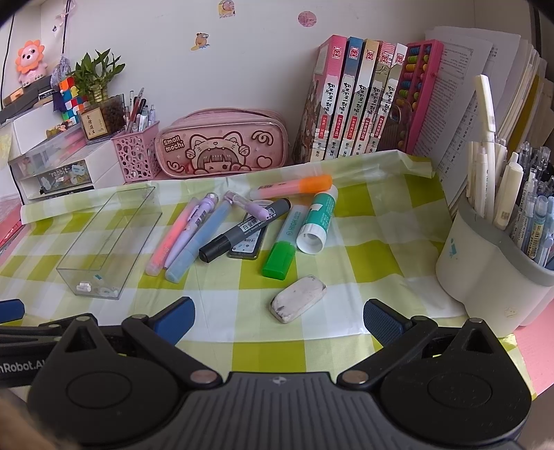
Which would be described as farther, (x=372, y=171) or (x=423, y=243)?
(x=372, y=171)

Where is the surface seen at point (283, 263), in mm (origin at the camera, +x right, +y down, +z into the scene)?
(5, 22, 247)

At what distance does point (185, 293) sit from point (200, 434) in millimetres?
213

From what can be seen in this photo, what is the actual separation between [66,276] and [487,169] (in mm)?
405

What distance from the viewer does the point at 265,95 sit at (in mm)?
417

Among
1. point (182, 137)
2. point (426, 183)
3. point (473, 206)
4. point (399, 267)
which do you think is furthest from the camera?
point (182, 137)

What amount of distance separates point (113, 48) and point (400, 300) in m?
0.615

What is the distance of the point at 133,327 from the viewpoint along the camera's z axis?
0.074 meters

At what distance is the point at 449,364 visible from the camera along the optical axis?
5.2 centimetres

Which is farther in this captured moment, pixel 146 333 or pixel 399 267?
pixel 399 267

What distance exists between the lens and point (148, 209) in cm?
32.1

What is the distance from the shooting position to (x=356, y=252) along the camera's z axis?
269mm

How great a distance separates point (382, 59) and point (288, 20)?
0.216 metres

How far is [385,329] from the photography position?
0.105 meters

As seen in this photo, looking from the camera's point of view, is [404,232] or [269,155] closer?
[404,232]

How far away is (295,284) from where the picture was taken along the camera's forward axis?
0.227 metres

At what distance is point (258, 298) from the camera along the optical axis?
0.229 metres

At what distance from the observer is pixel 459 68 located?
0.223 metres

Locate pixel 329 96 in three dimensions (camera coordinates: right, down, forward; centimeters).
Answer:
(6.1, -17.4, 27.3)

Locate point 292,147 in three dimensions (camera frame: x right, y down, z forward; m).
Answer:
(0.027, -0.179, 0.473)

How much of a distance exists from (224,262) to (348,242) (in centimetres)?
13.8

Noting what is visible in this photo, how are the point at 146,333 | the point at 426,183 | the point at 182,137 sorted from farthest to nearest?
the point at 182,137 > the point at 426,183 > the point at 146,333

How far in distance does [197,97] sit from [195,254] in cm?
32.5
